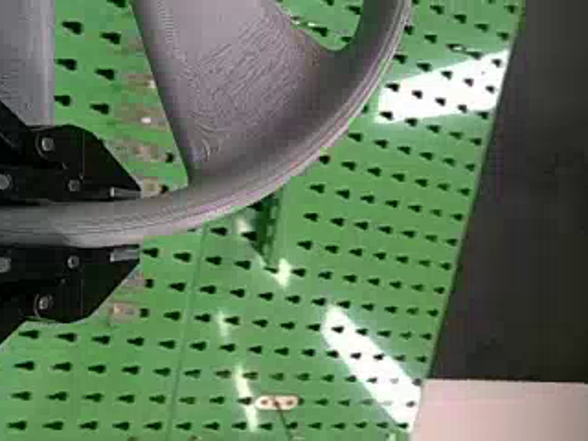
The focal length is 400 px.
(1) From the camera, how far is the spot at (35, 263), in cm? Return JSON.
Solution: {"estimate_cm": 10.5}
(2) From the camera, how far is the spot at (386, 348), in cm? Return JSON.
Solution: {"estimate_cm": 77.0}
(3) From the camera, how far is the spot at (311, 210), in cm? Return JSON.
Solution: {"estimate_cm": 68.1}
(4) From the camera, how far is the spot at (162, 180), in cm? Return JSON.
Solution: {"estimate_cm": 60.8}
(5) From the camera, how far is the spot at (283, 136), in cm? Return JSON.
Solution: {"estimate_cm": 15.2}
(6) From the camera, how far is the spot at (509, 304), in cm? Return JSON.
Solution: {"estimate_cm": 93.6}
